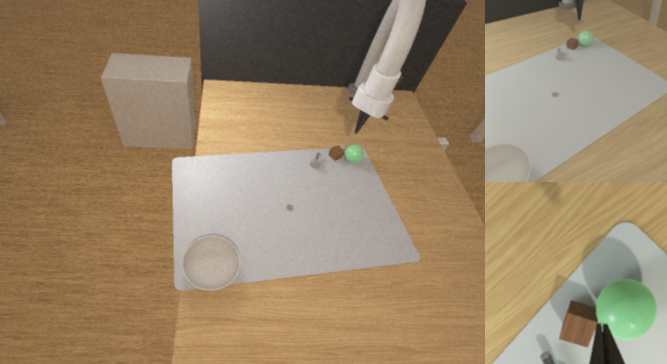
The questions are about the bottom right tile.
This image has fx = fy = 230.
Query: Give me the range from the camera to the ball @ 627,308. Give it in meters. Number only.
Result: 0.188
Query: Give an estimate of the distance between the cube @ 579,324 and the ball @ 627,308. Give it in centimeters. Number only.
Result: 5.6
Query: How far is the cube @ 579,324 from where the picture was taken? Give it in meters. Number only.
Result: 0.222
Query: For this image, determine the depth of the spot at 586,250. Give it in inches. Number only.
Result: 9.2
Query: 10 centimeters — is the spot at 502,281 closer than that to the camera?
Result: no
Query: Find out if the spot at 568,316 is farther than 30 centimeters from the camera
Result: no
